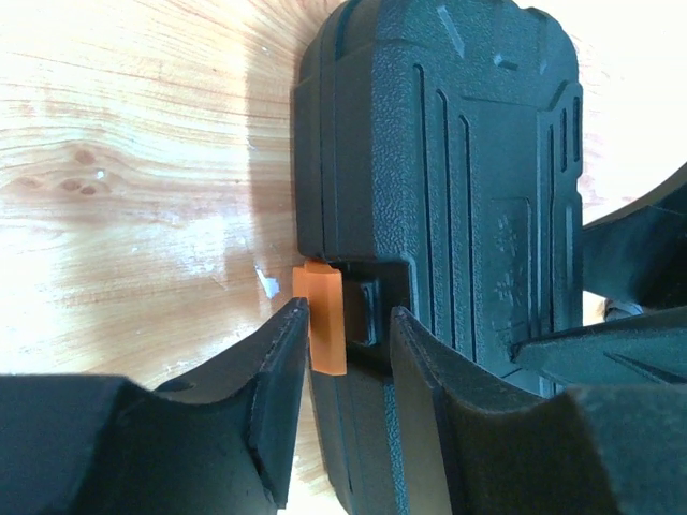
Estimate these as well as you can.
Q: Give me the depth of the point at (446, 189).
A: 15.7 centimeters
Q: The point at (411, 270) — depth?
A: 14.8 centimeters
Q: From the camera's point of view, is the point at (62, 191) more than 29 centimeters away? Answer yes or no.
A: No
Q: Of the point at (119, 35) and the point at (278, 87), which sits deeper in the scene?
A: The point at (278, 87)
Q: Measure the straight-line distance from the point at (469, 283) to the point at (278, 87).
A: 11.8 centimeters
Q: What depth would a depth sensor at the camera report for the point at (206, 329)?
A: 17.2 centimeters
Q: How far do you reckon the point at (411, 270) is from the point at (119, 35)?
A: 13.3 centimeters
